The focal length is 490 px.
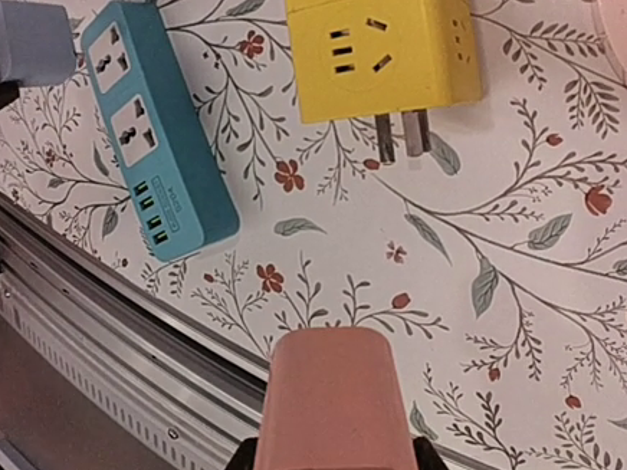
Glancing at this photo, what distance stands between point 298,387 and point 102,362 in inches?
15.25

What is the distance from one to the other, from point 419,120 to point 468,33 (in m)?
0.042

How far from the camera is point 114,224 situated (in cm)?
35.0

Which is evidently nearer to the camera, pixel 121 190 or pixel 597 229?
pixel 597 229

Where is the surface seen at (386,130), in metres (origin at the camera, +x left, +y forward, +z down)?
(-0.029, 0.193, -0.042)

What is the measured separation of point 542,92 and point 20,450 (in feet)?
2.848

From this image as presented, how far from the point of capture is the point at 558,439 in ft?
0.722

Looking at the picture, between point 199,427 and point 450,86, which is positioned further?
point 199,427

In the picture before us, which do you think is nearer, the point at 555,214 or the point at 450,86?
the point at 450,86

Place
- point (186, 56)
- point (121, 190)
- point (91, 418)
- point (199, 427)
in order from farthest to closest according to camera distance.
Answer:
1. point (91, 418)
2. point (199, 427)
3. point (121, 190)
4. point (186, 56)

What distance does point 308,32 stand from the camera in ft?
0.549

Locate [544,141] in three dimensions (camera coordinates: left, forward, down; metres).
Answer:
(-0.098, 0.190, -0.039)

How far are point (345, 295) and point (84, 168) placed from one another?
0.761 ft

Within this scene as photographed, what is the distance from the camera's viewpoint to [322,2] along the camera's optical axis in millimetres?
161

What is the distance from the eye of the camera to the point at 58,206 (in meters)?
0.387

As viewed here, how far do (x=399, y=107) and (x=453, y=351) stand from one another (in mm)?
136

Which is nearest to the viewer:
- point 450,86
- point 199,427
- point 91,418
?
point 450,86

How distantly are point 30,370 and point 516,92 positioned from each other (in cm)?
59.0

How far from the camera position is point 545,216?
198 mm

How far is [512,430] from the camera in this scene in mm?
232

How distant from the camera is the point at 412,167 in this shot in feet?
0.734

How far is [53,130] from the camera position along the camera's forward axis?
14.39 inches

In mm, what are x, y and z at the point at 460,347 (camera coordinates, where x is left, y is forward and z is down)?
(-73, 236, 57)
